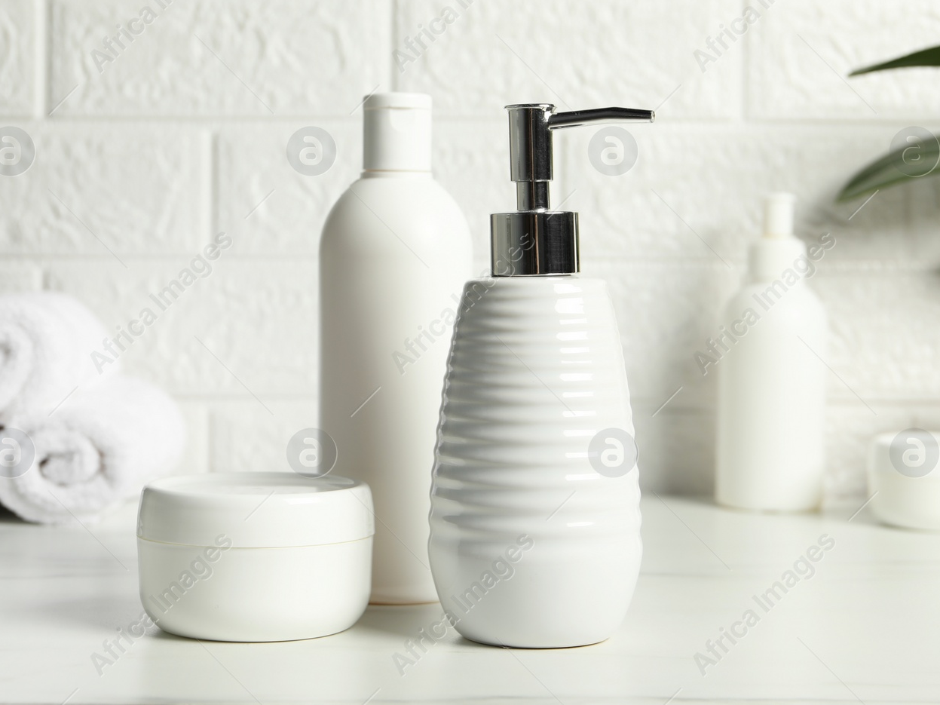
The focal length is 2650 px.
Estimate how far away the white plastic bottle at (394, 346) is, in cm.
105.9
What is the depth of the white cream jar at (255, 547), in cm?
100.1
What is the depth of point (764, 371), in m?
1.280
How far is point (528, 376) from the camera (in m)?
0.995
